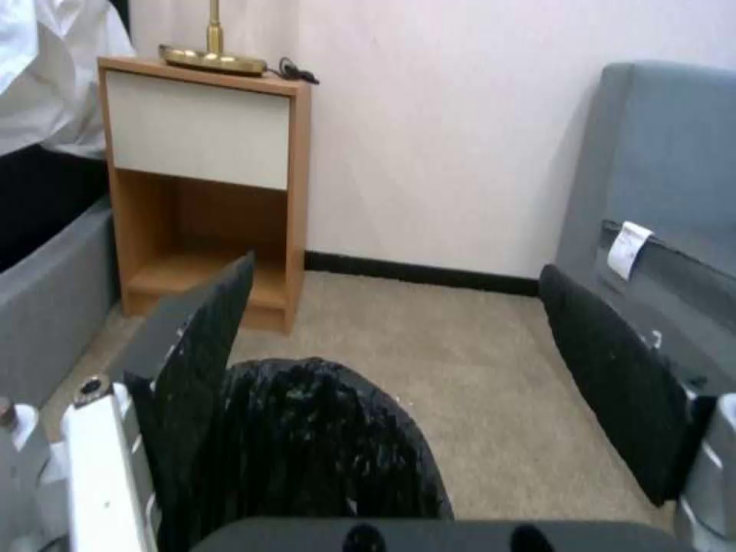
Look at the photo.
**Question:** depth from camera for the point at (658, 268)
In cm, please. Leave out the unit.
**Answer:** 77.8

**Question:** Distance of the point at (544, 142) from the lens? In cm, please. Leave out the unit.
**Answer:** 113.2

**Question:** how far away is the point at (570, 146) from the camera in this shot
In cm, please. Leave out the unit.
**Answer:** 113.7

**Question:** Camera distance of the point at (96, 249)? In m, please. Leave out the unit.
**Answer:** 0.802

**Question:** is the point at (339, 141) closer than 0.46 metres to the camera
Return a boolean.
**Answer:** False

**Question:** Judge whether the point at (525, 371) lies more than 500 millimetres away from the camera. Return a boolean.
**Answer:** True

